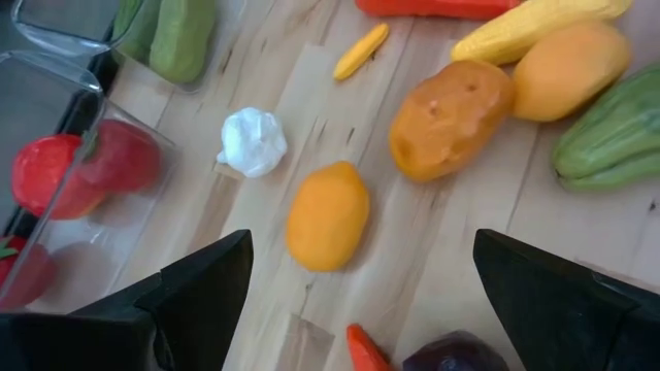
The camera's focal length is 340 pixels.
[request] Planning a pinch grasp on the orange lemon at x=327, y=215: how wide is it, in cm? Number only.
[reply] 5
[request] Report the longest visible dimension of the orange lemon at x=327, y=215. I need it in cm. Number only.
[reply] 8
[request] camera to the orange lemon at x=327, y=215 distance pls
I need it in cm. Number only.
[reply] 22
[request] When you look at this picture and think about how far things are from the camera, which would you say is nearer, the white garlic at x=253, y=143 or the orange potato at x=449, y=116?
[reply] orange potato
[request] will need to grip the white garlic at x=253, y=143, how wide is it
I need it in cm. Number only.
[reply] 5
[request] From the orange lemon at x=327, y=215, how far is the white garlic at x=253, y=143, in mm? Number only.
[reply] 91
